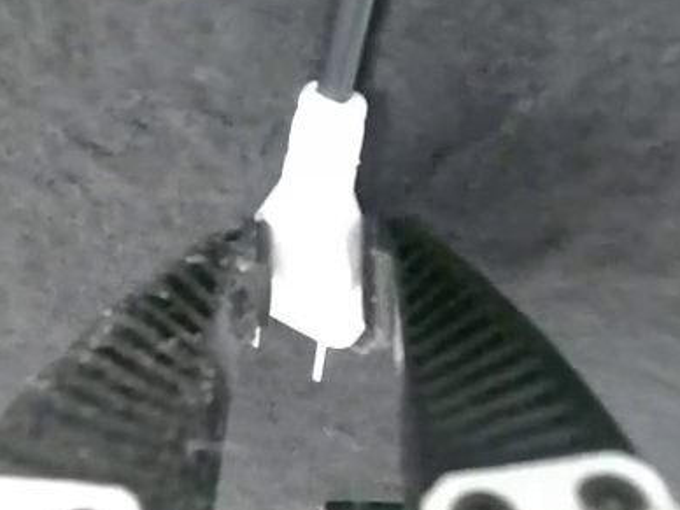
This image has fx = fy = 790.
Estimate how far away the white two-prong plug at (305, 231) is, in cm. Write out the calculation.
Actual size ≈ 1.5 cm
Endpoints: (268, 231), (361, 232)
Size in pixels = √((361 − 268)² + (232 − 231)²) = 93 px
Depth = focal length × actual size / size in pixels = 790 × 1.5 / 93 = 12.7 cm
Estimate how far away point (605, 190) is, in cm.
12.3
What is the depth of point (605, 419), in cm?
8.9
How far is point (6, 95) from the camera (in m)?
0.131
